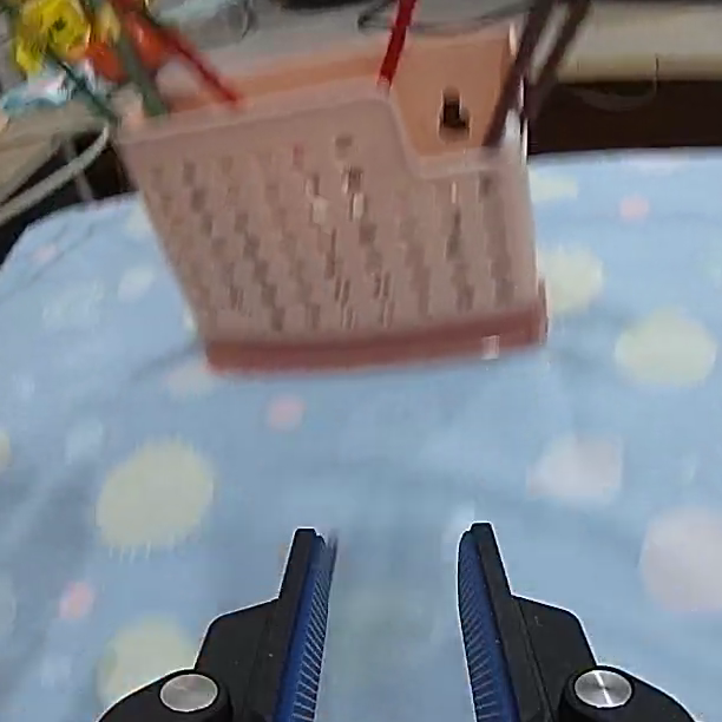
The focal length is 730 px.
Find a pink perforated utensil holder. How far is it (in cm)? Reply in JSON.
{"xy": [330, 221], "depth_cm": 32.2}
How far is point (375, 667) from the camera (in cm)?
24.8
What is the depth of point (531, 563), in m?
0.268
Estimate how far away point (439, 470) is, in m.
0.311
